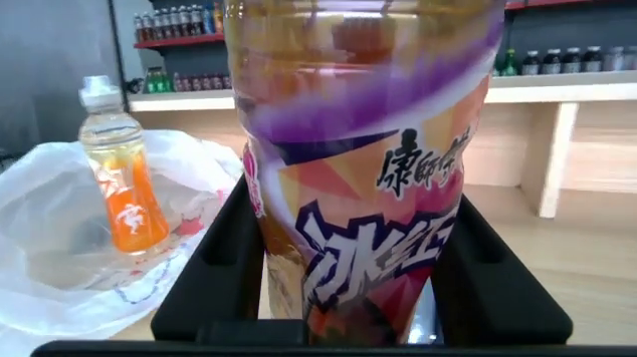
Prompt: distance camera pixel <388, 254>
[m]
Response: about 0.079 m

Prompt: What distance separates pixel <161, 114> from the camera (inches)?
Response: about 29.1 in

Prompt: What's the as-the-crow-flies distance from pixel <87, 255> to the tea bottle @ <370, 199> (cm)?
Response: about 51.3 cm

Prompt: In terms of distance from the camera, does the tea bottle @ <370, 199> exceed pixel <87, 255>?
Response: no

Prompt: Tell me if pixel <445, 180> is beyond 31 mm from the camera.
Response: yes

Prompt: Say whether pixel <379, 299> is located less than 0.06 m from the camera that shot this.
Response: no

